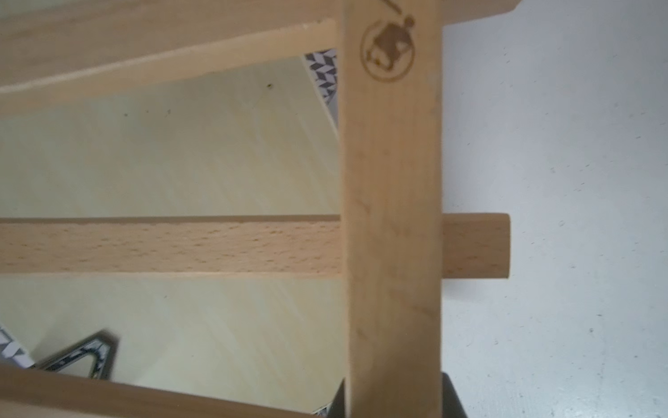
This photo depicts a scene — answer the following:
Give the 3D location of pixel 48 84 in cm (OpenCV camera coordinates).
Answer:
(-8.3, -3.4, 10.0)

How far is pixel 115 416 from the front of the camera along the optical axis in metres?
0.092

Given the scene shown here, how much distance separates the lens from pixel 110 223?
0.108 m

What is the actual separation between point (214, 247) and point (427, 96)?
3.07 inches

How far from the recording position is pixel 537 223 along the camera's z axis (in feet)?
0.726

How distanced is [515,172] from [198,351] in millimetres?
308

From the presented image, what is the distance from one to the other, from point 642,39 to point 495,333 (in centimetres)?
22.7

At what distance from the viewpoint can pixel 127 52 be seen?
0.091 meters

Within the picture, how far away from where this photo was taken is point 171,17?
8.7 cm

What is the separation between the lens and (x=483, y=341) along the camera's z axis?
26.9cm

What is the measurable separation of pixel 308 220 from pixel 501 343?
249 millimetres

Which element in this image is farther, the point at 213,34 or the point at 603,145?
the point at 603,145

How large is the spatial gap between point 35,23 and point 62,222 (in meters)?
0.056

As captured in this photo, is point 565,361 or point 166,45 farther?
point 565,361

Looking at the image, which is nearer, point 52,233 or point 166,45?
point 166,45

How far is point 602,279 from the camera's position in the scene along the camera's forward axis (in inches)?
7.14

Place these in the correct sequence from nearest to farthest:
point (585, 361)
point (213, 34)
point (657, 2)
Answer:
1. point (213, 34)
2. point (657, 2)
3. point (585, 361)

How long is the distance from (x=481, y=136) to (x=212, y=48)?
24.9cm

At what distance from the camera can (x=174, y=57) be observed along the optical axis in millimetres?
89

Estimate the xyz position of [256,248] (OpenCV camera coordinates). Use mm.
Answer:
(-23, 12, 97)

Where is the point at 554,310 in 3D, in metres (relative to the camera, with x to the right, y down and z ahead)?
(0.170, 0.073, 0.210)

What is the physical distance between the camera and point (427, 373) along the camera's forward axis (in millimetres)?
59

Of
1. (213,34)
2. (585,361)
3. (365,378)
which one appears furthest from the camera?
(585,361)
